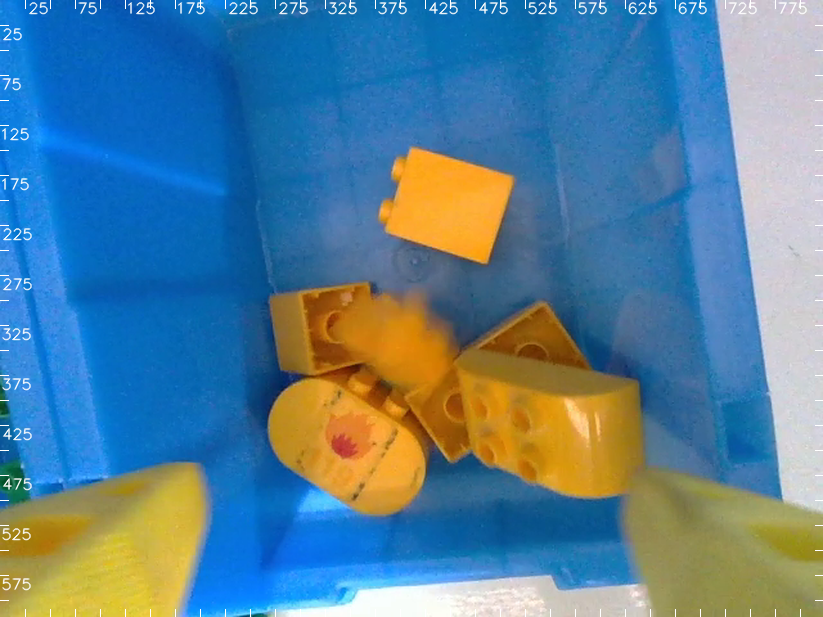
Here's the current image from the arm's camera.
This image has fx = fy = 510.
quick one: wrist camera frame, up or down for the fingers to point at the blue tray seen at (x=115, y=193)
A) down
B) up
B)
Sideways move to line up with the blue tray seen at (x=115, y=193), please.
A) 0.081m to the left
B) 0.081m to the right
A)
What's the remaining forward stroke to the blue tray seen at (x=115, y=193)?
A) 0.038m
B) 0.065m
B)
